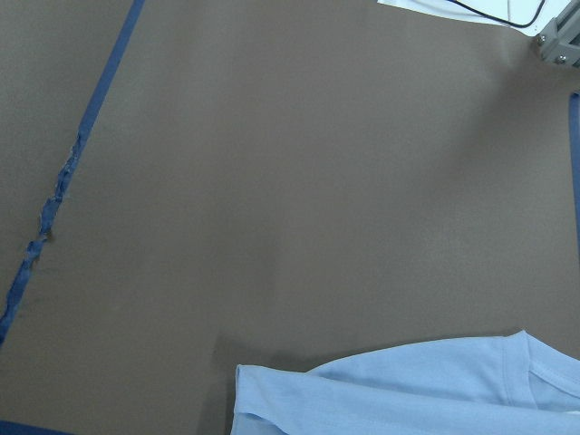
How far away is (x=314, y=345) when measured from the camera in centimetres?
28.3

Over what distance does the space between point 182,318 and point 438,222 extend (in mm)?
201

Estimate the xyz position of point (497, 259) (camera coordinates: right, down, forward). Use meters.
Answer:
(0.157, 0.030, 0.320)

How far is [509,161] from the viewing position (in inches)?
13.88

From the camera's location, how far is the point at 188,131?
32.9 cm

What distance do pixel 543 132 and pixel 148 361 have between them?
366 millimetres

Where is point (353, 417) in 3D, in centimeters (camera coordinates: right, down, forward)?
(4.0, 12.5, 26.6)

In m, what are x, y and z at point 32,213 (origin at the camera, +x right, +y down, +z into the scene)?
(-0.180, -0.005, 0.293)

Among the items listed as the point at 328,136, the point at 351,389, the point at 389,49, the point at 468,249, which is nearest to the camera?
the point at 351,389

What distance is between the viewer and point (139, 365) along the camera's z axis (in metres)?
0.267

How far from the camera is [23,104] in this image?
0.322m

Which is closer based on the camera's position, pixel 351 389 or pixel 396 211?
pixel 351 389

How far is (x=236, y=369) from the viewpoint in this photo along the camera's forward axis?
0.884ft

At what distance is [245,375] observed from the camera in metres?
0.264

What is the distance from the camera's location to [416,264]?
31.1 centimetres

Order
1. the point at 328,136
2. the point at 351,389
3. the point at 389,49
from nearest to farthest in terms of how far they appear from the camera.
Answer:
1. the point at 351,389
2. the point at 328,136
3. the point at 389,49

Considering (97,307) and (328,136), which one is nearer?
(97,307)

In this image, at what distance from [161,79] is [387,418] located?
30.3 centimetres

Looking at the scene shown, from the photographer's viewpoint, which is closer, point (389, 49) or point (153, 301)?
point (153, 301)

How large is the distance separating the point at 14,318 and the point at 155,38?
24.3 centimetres

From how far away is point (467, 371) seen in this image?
0.287 metres

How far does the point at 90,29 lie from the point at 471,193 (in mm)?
343

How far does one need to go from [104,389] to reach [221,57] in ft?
0.877
